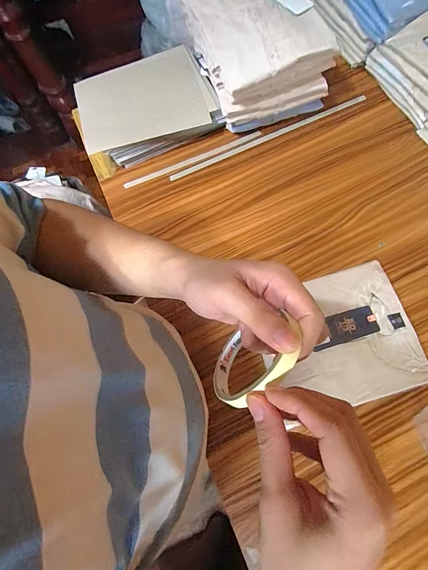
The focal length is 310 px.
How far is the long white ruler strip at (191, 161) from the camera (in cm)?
69.0
